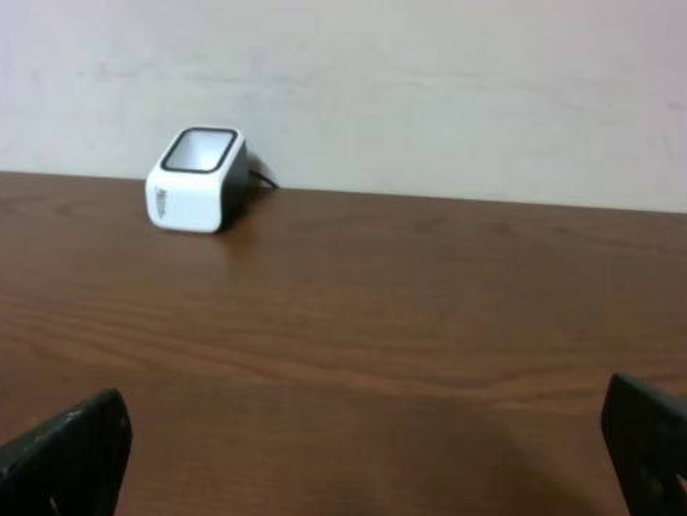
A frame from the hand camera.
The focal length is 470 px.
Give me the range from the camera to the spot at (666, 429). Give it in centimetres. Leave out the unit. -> 7.4
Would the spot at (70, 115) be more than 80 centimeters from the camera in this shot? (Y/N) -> N
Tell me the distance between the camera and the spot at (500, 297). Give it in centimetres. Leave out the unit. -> 41.1
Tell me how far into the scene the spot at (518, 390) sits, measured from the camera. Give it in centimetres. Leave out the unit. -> 31.6
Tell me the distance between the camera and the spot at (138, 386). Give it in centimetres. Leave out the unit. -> 32.4
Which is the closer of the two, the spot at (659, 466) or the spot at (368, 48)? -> spot at (659, 466)
